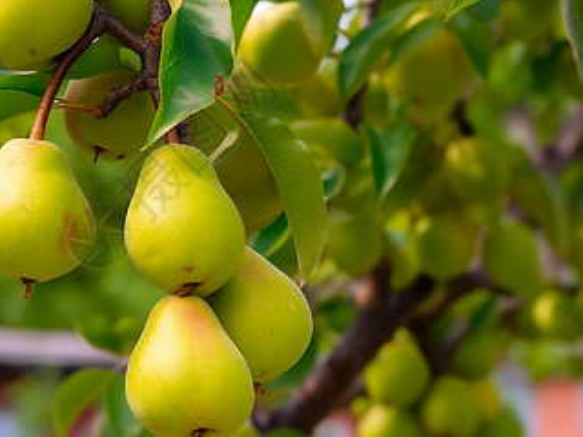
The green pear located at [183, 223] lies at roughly 69.7 cm from the camera.
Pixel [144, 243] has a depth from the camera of 70.5 cm.
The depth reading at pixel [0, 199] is 72.0 cm.
